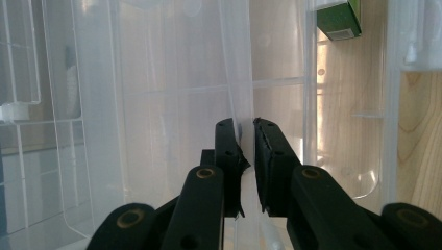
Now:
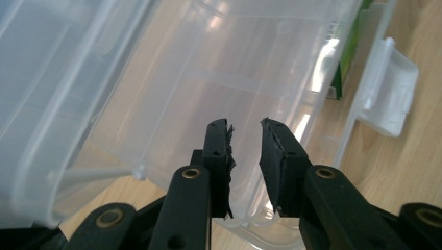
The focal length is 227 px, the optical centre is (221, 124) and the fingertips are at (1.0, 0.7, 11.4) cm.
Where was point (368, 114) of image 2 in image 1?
[414, 63]
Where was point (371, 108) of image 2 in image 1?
[418, 57]
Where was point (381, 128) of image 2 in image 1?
[435, 67]
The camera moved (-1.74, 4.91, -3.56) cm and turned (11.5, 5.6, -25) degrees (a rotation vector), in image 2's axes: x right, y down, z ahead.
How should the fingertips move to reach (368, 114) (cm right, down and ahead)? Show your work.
Same point in image 1: (414, 63)
Lens distortion: small
Without the rotation = (414, 63) rotated by (-11.5, -5.6, 25) degrees = (377, 187)
Parallax in y = 187 − 114 = 73 px
Pixels from centre = 187 − 124 = 63 px
Depth = (focal length × move down − pixels from centre × move ahead) / parallax = (227 × 4.91 − 63 × (-3.56)) / 73 = (1114.57 − (-224.28)) / 73 = 1338.85 / 73 = 18.3 cm
Right of the camera ≈ 12.0 cm
Down from the camera ≈ -0.9 cm
From the fingertips = (right, down, depth) − fingertips = (12.0, -0.9, 18.3) − (1.0, 0.7, 11.4) = (11.0, -1.6, 6.9) cm
Between the fingers? no
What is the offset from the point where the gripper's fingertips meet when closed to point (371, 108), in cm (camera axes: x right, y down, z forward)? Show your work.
Same point in image 1: (418, 57)
Lens distortion: small
Without the rotation = (418, 57) rotated by (-11.5, -5.6, 25) degrees = (382, 183)
Parallax in y = 183 − 108 = 75 px
Pixels from centre = 183 − 124 = 59 px
Depth = (focal length × move down − pixels from centre × move ahead) / parallax = (227 × 4.91 − 59 × (-3.56)) / 75 = (1114.57 − (-210.04)) / 75 = 1324.61 / 75 = 17.7 cm
Right of the camera ≈ 11.9 cm
Down from the camera ≈ -1.2 cm
From the fingertips = (right, down, depth) − fingertips = (11.9, -1.2, 17.7) − (1.0, 0.7, 11.4) = (10.9, -1.9, 6.3) cm
Between the fingers? no
